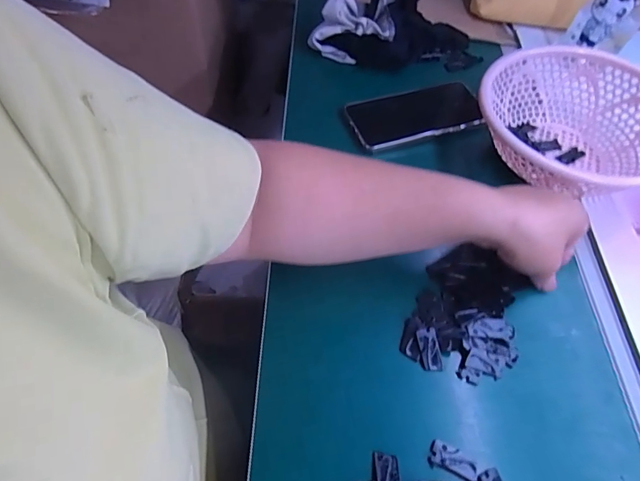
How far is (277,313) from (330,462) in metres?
0.118

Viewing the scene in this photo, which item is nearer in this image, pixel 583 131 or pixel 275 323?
pixel 275 323

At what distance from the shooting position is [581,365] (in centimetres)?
36.9

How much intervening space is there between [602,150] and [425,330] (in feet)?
1.052

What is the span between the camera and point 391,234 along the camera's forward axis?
0.343 m

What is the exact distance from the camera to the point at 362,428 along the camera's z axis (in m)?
0.328

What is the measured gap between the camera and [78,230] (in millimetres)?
176

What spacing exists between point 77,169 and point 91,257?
0.042 metres

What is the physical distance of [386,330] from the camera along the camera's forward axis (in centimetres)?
36.7

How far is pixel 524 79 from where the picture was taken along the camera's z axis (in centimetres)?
50.2

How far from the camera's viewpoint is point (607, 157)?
0.488 meters

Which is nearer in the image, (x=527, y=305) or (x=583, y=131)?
(x=527, y=305)

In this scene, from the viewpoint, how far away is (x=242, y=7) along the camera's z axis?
0.940 metres

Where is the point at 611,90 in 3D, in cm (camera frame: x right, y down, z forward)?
(32.8, -16.9, 49.0)

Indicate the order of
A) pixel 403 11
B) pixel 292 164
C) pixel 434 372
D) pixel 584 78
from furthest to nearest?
pixel 403 11, pixel 584 78, pixel 434 372, pixel 292 164

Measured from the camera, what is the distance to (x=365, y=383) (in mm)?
347

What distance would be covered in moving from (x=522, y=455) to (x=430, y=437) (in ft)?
0.229

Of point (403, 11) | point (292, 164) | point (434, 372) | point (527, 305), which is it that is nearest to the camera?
point (292, 164)

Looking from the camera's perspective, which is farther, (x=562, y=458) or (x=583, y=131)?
(x=583, y=131)

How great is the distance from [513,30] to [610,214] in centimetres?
33.3

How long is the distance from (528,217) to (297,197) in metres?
0.174

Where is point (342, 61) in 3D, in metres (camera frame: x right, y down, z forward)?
(0.029, -0.231, 0.564)

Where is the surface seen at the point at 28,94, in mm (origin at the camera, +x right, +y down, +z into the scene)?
(-98, -49, 147)
